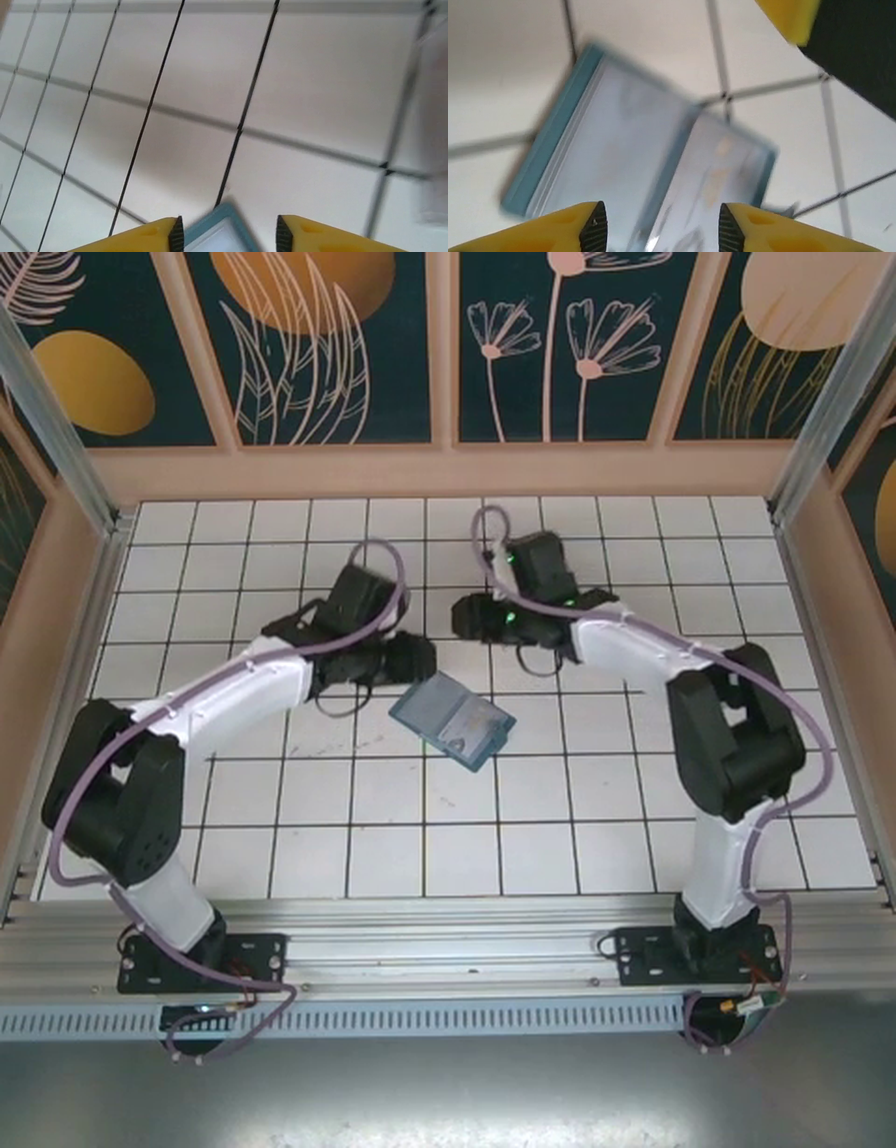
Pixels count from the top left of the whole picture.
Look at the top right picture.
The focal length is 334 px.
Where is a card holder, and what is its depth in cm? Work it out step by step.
Pixel: (642, 161)
Edges: (609, 249), (690, 99)
Size in pixels = sqrt((690 - 609)^2 + (249 - 99)^2) = 170 px
Physical size ≈ 10.3 cm
Distance from the camera = focal length * physical size / size in pixels = 334 * 10.3 / 170 = 20.2 cm
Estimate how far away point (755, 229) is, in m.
0.07
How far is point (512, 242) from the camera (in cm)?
6.9
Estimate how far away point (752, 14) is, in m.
0.25
